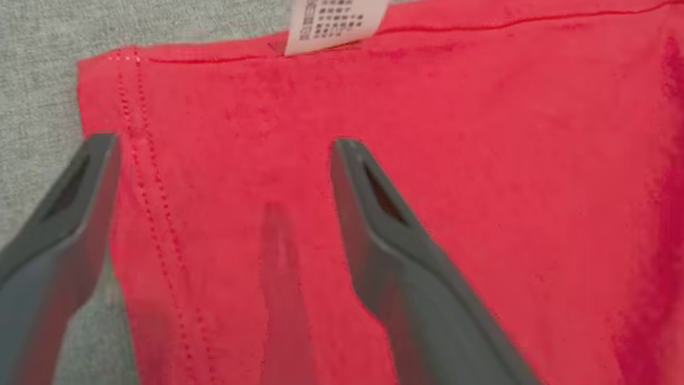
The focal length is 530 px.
Q1. What is the depth value of point (617, 163)? No need to be exact. Use a full sentence.
A1. Looking through the camera, point (617, 163) is about 7 in away.

Q2. Relative to the camera, is point (373, 97) farther off than point (3, 376)?
A2. yes

Q3. I need to know: is point (682, 141) nearer the camera than point (37, 127) is?
A3. no

Q4. For the log: distance between point (326, 312) and point (682, 141)? No need to be exact. Use a full sentence.
A4. A string stretched from point (326, 312) to point (682, 141) would measure 5 in.

